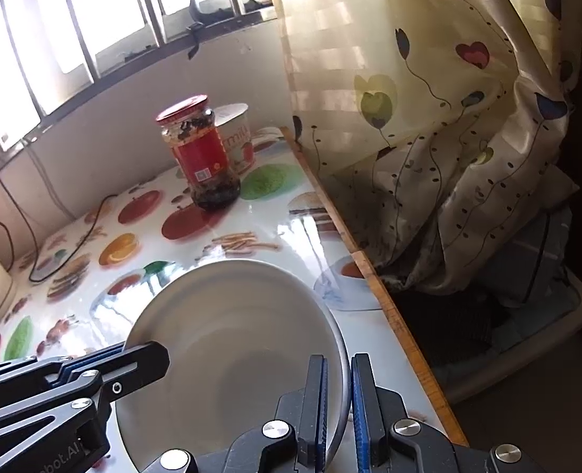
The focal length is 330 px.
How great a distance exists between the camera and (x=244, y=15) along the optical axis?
479mm

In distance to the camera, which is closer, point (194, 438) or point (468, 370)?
point (194, 438)

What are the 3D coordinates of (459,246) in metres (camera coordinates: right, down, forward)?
(0.227, 0.009, 0.402)

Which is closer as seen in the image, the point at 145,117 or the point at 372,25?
the point at 372,25

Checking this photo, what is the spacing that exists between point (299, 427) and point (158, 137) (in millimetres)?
600

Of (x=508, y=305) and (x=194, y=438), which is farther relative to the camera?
(x=508, y=305)

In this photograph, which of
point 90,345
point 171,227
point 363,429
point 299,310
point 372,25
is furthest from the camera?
point 171,227

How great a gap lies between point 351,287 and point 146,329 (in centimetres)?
15.3

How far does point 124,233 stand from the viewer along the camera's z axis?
1.463ft

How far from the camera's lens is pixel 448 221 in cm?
40.0

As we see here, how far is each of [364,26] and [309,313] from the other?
1.178 feet

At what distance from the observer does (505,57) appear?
12.83 inches

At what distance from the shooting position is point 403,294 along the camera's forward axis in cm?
49.8

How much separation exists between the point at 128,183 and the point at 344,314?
1.789 feet

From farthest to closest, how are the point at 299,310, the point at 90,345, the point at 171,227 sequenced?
the point at 171,227 > the point at 90,345 > the point at 299,310

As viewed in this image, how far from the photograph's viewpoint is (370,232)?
0.502 m

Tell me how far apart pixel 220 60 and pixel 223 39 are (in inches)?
1.55

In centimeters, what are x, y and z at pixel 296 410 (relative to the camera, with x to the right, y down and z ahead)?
(0.1, 4.9, 8.4)

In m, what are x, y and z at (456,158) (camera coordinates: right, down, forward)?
(0.222, -0.113, 0.400)

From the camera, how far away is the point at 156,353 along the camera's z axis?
0.468 ft

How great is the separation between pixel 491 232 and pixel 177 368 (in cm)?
40.8

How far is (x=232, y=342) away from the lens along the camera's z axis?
0.155m

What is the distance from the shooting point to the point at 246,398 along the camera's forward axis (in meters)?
0.144
